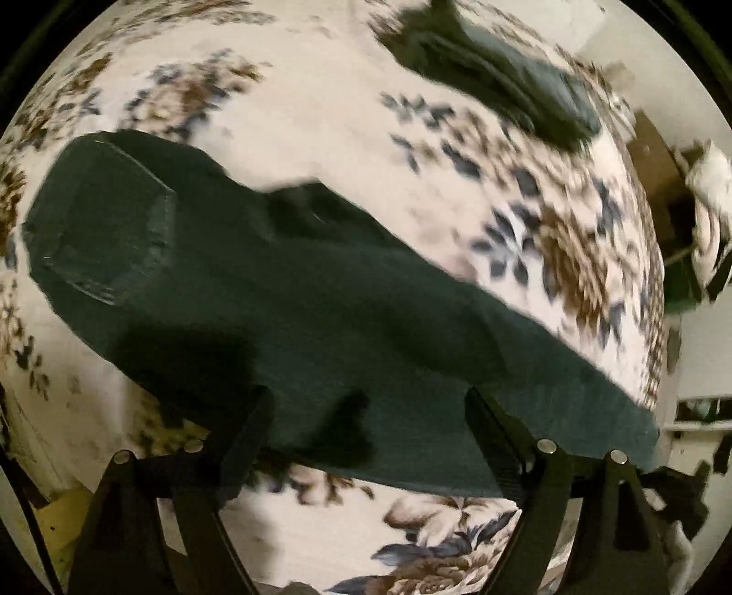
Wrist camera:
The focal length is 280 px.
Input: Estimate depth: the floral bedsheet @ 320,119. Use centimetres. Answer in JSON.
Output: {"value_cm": 21.2}
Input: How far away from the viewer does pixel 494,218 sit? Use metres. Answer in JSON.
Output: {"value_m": 0.232}
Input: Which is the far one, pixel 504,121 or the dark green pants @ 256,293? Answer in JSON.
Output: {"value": "pixel 504,121"}
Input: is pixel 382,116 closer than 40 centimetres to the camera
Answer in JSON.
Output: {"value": true}
